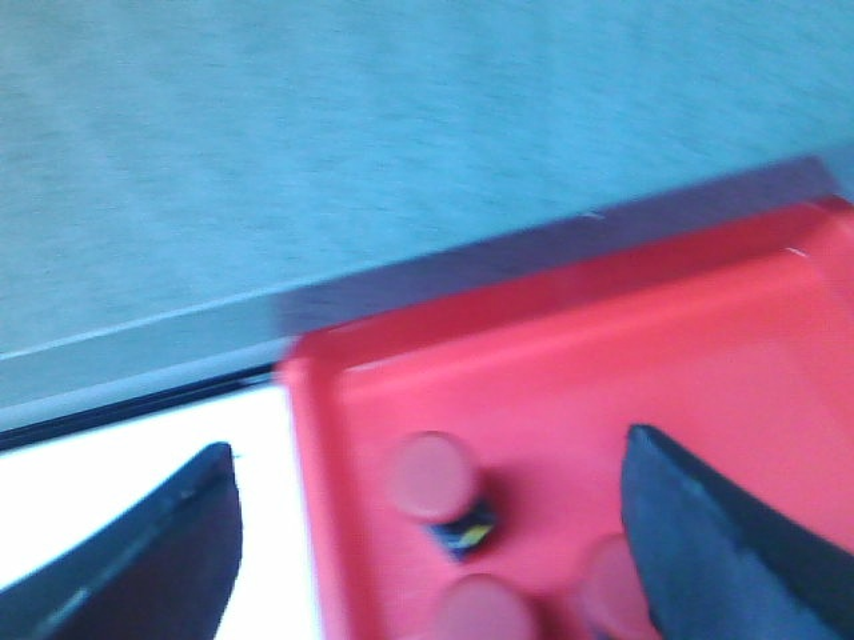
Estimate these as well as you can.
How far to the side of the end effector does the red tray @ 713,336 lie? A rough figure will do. 152 mm to the right
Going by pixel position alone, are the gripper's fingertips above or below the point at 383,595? above
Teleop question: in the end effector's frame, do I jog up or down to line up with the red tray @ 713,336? down
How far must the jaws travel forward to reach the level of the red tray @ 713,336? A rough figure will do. 231 mm
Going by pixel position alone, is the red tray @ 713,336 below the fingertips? no
